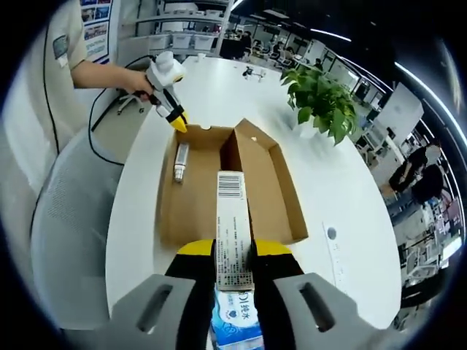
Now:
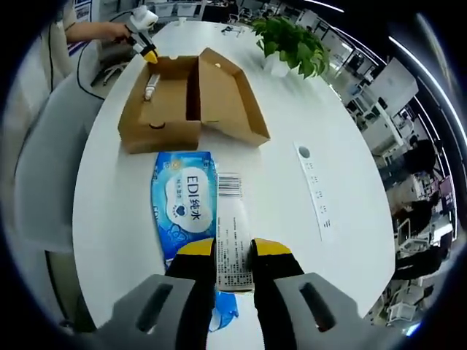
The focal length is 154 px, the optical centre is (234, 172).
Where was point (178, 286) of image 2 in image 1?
on the gripper
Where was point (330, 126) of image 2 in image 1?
[353, 193]
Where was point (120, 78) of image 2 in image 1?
[140, 136]
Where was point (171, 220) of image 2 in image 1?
[224, 321]
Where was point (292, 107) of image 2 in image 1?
[322, 180]
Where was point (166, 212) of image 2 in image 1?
[218, 316]
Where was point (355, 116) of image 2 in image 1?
[366, 152]
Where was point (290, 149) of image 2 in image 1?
[320, 234]
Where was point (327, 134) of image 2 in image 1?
[351, 204]
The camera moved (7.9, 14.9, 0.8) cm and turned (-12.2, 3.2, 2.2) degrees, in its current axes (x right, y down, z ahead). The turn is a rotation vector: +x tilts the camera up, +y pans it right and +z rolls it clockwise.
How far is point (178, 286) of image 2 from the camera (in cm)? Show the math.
Match in image 1: it moves with the camera, so can't triangulate
Estimated depth ≈ 5.1 cm
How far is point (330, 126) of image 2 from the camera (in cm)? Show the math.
Match in image 1: (353, 193)
Lens distortion: too large to triangulate
Estimated depth ≈ 53.1 cm
